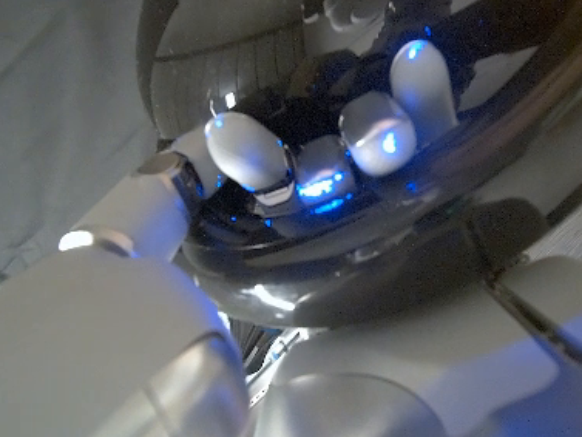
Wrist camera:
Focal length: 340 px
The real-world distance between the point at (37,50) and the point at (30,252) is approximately 0.38 metres.
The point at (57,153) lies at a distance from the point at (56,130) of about 0.04 metres.
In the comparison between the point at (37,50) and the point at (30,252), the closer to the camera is the point at (37,50).
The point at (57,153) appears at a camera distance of 0.73 metres.
